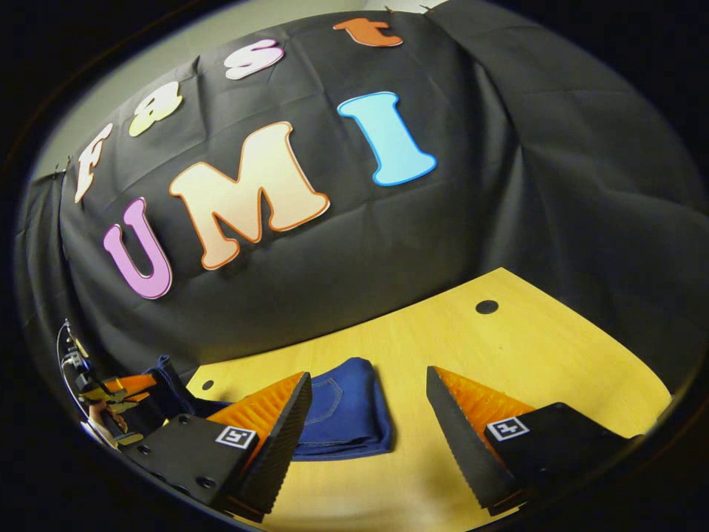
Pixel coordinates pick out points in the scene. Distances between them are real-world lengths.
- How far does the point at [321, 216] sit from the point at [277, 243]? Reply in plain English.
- The segment joining the point at [277, 243] and the point at [321, 216] has a length of 13.8 cm.
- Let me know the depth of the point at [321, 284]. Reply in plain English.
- The camera sees the point at [321, 284] at a depth of 63.1 cm.
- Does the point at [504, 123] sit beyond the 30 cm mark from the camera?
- Yes
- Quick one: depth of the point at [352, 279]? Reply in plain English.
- Looking through the camera, the point at [352, 279] is about 63.3 cm away.
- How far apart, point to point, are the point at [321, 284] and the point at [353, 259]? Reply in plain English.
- Going straight from the point at [321, 284] to the point at [353, 259] covers 11.5 cm.
